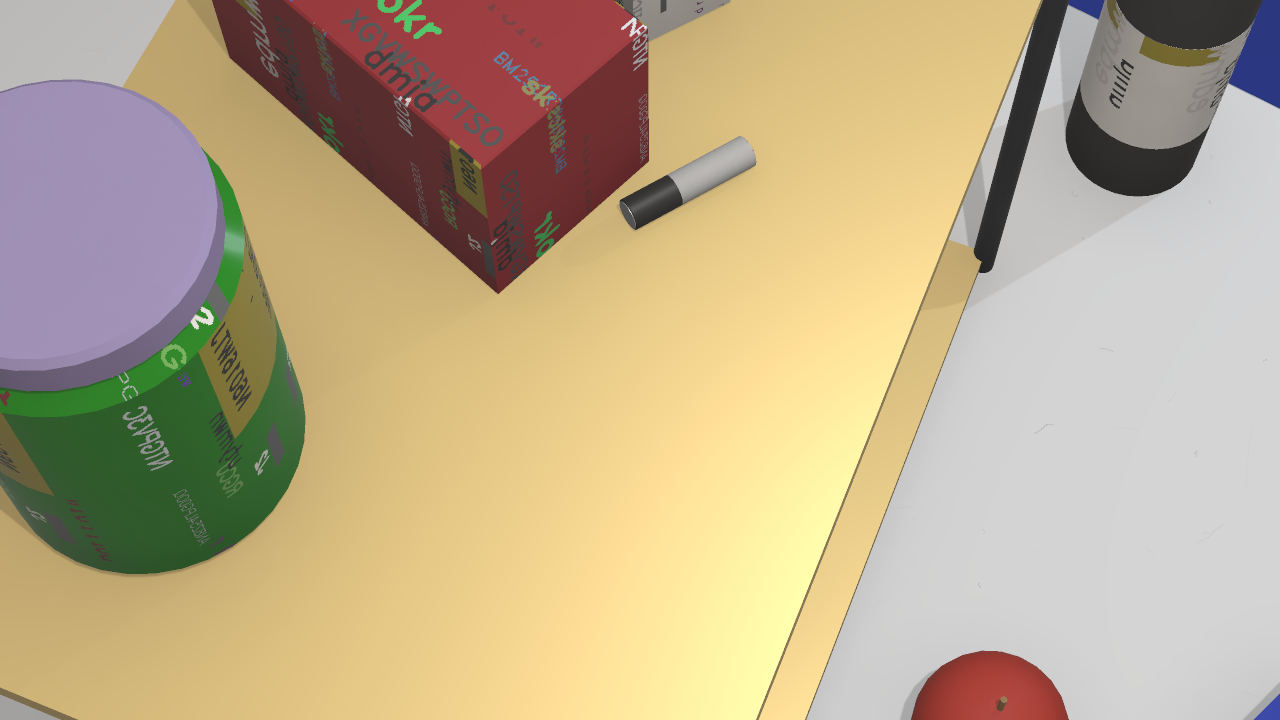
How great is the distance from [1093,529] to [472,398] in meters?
0.358

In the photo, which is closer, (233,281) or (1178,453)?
(233,281)

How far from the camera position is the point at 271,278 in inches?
26.12

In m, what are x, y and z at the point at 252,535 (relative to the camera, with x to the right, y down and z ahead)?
(-0.112, 0.051, 0.626)

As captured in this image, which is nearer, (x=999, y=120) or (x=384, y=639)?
(x=384, y=639)

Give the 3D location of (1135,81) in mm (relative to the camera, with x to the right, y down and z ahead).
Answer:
(206, -116, 904)

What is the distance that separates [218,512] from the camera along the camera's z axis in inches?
23.47

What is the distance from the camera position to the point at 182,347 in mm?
526

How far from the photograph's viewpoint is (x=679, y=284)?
66.2cm

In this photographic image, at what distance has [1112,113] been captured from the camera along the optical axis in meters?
0.931

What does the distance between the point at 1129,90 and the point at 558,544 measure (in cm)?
40.3

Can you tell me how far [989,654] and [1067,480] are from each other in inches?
4.42

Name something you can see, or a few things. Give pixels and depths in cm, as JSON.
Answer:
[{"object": "jar", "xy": [133, 337], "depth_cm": 50.9}]

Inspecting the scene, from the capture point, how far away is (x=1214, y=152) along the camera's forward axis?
987mm

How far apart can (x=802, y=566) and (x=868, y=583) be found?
281 mm

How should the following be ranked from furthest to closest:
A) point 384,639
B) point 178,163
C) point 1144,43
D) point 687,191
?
point 1144,43
point 687,191
point 384,639
point 178,163

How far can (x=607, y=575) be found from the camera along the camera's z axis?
0.620 m

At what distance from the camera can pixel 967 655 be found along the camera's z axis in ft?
2.748
